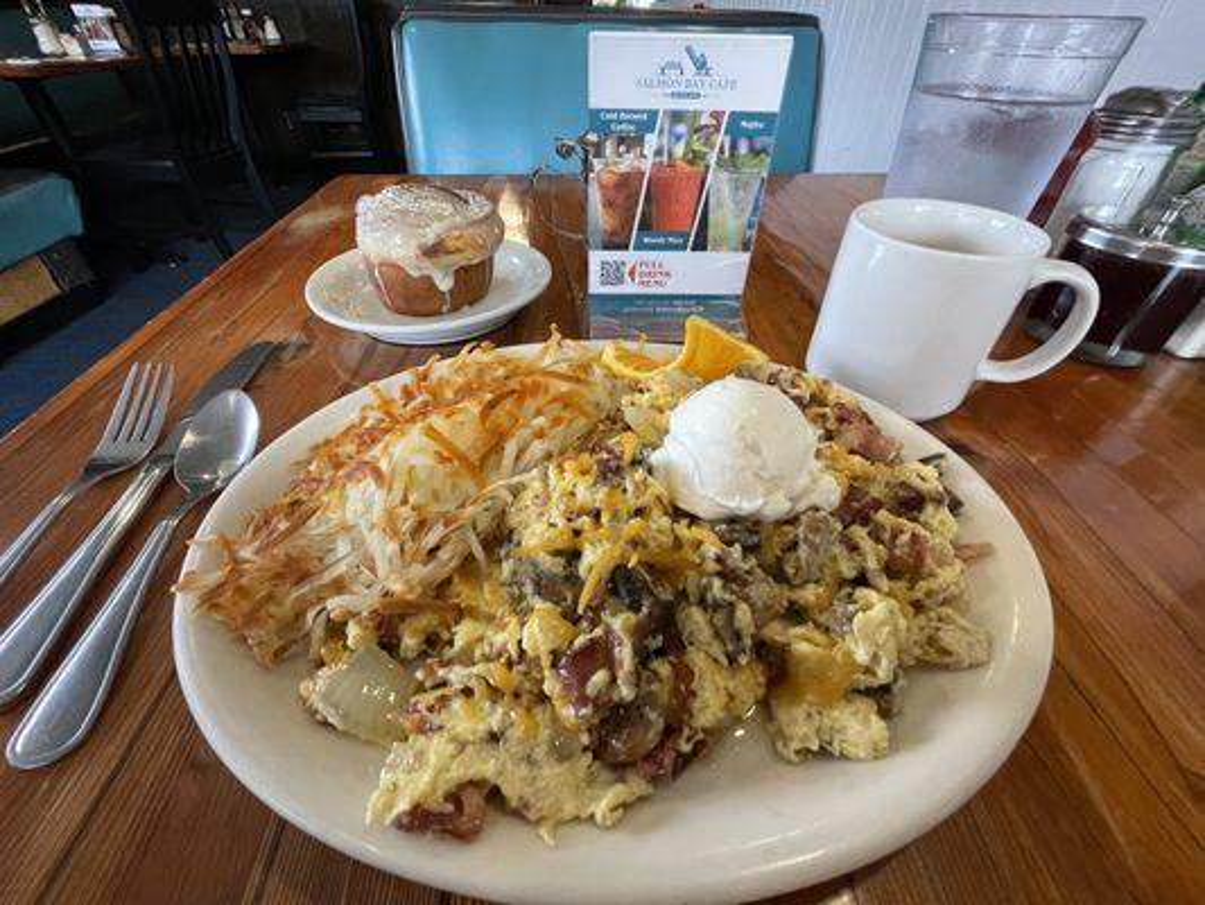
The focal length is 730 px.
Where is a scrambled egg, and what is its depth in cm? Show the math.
Location: (636, 623)
Edge pixels: (304, 697), (955, 548)
Size in pixels = sqrt((955 - 304)**2 + (697 - 548)**2) = 668 px
Physical size ~ 22.6 cm
Distance from the camera = focal length * physical size / size in pixels = 730 * 22.6 / 668 = 24.7 cm
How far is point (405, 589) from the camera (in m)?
0.265
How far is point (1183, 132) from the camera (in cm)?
40.1
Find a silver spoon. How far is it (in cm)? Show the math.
Location: (120, 612)
Edge pixels: (30, 765), (243, 394)
Size in pixels = sqrt((243 - 30)**2 + (765 - 394)**2) = 428 px
Physical size ~ 15.6 cm
Distance from the camera = focal length * physical size / size in pixels = 730 * 15.6 / 428 = 26.6 cm
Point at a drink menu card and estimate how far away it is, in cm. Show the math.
Location: (677, 175)
Edge pixels: (652, 338), (701, 32)
Size in pixels = sqrt((701 - 652)**2 + (338 - 32)**2) = 310 px
Physical size ~ 16.3 cm
Distance from the camera = focal length * physical size / size in pixels = 730 * 16.3 / 310 = 38.4 cm
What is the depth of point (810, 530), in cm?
25.7
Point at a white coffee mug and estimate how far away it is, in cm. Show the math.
Location: (937, 304)
Edge pixels: (815, 333), (1084, 270)
Size in pixels = sqrt((1084 - 815)**2 + (333 - 270)**2) = 276 px
Physical size ~ 13.3 cm
Distance from the camera = focal length * physical size / size in pixels = 730 * 13.3 / 276 = 35.2 cm
